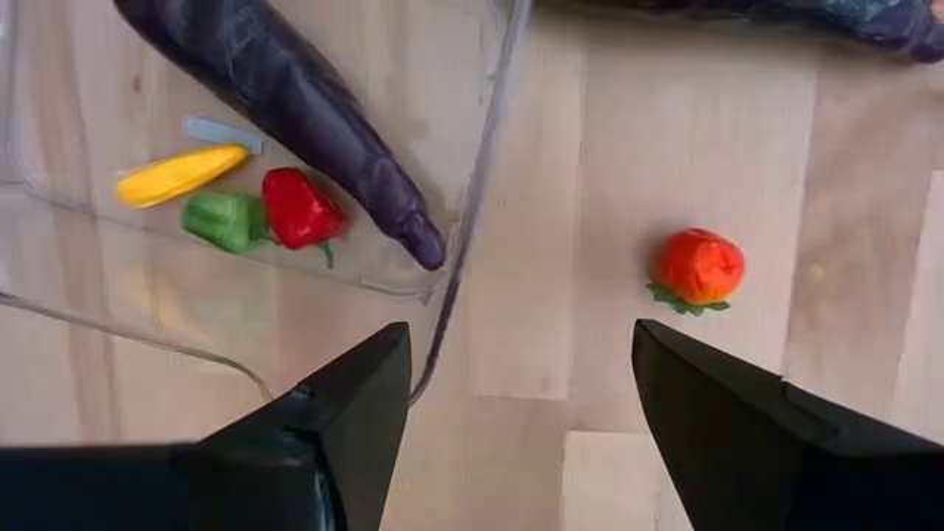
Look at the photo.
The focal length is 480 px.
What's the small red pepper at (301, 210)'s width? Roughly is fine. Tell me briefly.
Around 27 mm across.
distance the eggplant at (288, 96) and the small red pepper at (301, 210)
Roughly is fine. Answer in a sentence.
My estimate is 48 mm.
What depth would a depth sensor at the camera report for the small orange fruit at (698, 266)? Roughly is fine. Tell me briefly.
Maybe 186 mm.
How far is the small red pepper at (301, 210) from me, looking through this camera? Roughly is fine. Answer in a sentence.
Its depth is about 208 mm.
